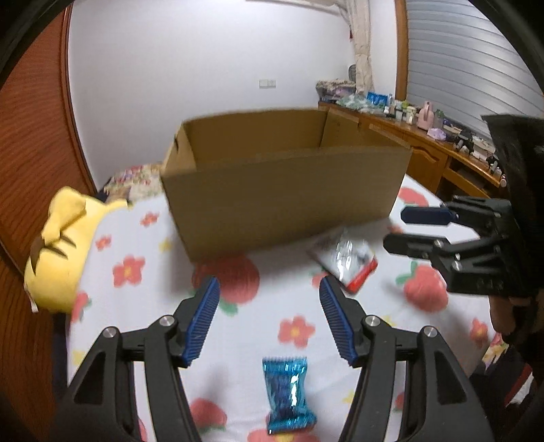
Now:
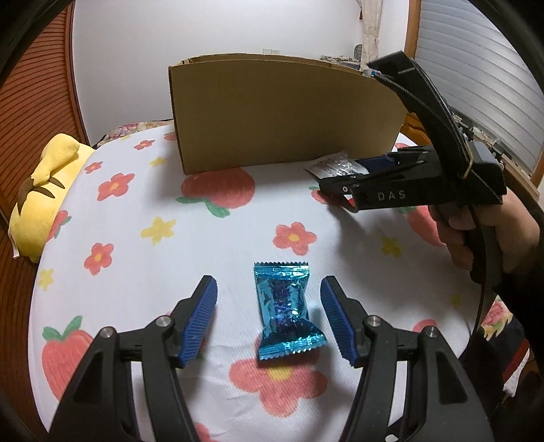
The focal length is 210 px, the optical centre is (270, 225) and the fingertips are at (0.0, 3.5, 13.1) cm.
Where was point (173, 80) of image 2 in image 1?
[168, 190]
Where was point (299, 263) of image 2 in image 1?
[299, 358]
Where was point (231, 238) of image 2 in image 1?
[241, 336]
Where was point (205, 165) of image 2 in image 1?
[210, 255]
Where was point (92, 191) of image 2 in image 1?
[107, 274]
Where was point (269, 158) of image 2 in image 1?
[270, 242]
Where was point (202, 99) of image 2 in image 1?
[200, 205]
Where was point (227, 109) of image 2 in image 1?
[226, 210]
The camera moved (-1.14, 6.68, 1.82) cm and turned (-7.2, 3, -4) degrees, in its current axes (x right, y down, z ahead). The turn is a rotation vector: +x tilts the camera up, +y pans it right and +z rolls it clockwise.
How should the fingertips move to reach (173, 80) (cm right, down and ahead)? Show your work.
Same point in image 1: (168, 190)
Lens distortion: too large to triangulate
Estimated depth ≈ 13.4 cm
Right of the camera ≈ -8.4 cm
Down from the camera ≈ -12.6 cm
From the fingertips = (right, down, depth) - fingertips = (-8.4, -12.6, 13.4) - (0.0, 3.5, 13.1) = (-8.4, -16.1, 0.3) cm
Between the fingers? no
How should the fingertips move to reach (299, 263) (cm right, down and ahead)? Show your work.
Same point in image 1: (299, 358)
Lens distortion: too large to triangulate
Estimated depth ≈ 14.5 cm
Right of the camera = (x - centre x) · depth / focal length = (299 - 270) · 14.5 / 210 = 2.0 cm
Down from the camera = (y - centre y) · depth / focal length = (263 - 225) · 14.5 / 210 = 2.6 cm
From the fingertips = (right, down, depth) - fingertips = (2.0, 2.6, 14.5) - (0.0, 3.5, 13.1) = (2.0, -0.9, 1.4) cm
Between the fingers? no
